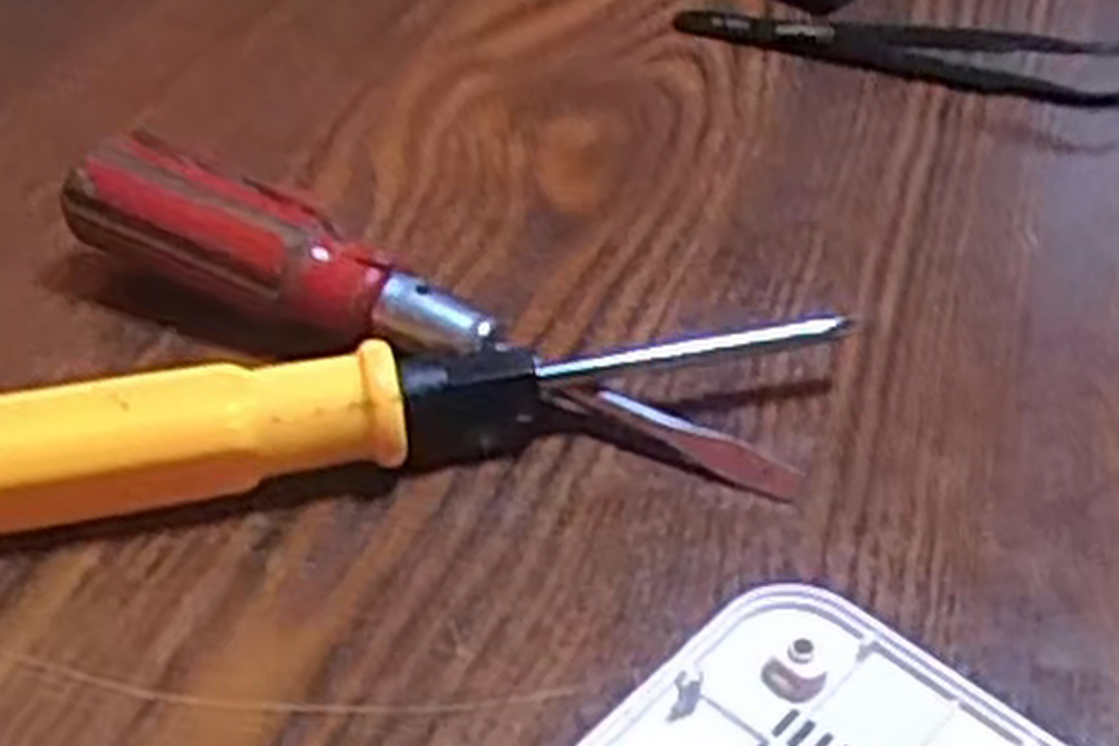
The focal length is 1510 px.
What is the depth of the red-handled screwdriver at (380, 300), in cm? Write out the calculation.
Edges: (64, 177), (804, 478)
True size parallel to the image plane ≈ 13.7 cm
Size in pixels = √((804 − 64)² + (478 − 177)²) = 799 px
Depth = focal length × true size / size in pixels = 1510 × 13.7 / 799 = 25.9 cm
